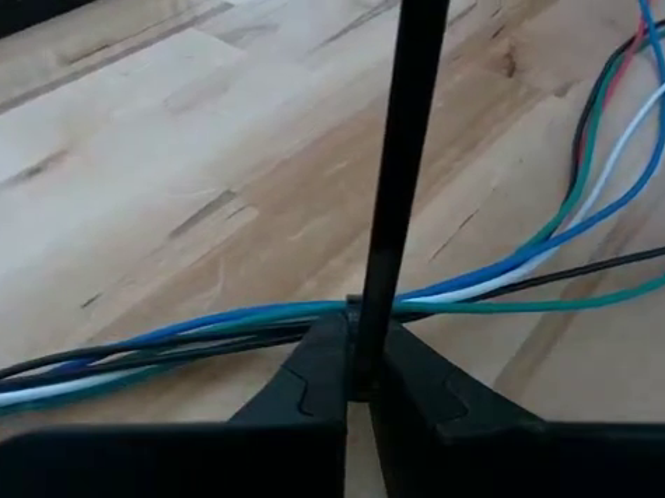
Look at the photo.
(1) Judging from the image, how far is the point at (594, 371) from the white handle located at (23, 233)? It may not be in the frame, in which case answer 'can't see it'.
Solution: can't see it
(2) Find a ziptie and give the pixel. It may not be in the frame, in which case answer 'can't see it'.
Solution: (405, 153)
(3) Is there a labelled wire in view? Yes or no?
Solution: no
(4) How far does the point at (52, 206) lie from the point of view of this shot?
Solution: 16.0 cm
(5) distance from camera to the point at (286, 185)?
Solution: 16.4 cm
